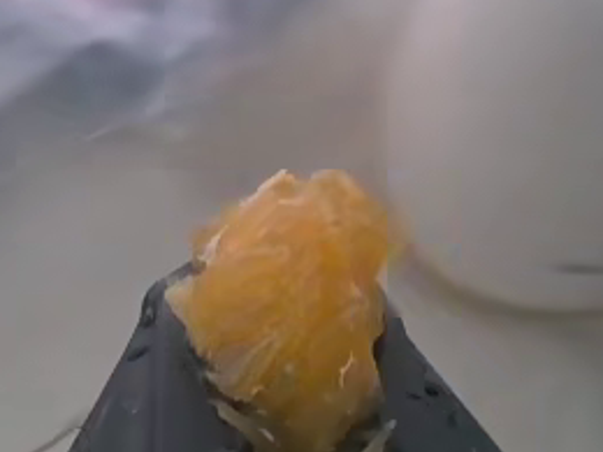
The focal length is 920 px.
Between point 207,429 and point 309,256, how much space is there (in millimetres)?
17

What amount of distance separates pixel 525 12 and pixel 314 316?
235mm

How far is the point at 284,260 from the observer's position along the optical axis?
78 mm

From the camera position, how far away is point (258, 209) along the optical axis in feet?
0.273

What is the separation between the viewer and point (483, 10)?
291mm

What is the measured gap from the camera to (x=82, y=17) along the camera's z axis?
0.339 meters

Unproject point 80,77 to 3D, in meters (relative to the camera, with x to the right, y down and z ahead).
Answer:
(-0.087, -0.058, 0.350)

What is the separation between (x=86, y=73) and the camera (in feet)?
1.150

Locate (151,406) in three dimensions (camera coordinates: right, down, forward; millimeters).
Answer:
(-12, 14, 70)

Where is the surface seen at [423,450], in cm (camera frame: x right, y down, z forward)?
(0.9, 1.7, 7.1)

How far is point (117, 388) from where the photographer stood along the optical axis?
74mm

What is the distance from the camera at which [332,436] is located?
71mm

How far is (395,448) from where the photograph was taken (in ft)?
0.229

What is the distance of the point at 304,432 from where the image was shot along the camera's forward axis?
70mm
